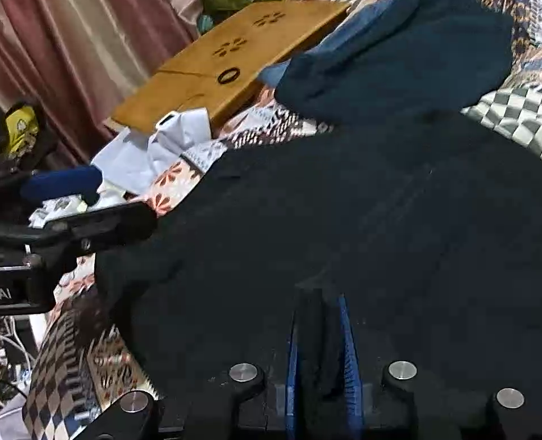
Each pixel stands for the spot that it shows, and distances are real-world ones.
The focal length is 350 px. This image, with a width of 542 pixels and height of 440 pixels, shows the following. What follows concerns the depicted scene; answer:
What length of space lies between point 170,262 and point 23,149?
1.26m

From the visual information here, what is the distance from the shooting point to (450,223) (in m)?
0.16

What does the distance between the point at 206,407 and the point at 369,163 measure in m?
0.18

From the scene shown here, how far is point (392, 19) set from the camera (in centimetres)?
40.4

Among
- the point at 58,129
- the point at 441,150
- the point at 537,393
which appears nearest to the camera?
the point at 537,393

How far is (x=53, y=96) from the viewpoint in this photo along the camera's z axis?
4.126ft

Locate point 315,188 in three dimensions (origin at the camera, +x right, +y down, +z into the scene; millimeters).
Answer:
(27, -19, 215)

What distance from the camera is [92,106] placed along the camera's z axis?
4.466 feet

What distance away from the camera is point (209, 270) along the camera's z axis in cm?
18.2

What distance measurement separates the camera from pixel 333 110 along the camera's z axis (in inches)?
14.86

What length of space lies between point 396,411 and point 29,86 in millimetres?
1646

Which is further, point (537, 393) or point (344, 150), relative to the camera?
point (344, 150)

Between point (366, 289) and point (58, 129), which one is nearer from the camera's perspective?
point (366, 289)

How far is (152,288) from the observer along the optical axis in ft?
0.59

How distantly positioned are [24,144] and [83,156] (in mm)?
415

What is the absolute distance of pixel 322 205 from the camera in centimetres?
20.1

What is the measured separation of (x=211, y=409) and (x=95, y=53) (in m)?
1.62

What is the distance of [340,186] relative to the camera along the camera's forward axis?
208mm

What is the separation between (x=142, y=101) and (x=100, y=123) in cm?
89.9

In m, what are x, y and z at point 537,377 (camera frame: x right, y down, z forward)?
(0.105, 0.065, 0.101)

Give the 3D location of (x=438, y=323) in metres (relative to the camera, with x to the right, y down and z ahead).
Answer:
(0.069, 0.044, 0.129)

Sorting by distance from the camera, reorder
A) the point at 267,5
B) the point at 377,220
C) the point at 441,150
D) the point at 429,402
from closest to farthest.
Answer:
the point at 429,402, the point at 377,220, the point at 441,150, the point at 267,5

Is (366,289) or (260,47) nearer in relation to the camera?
(366,289)
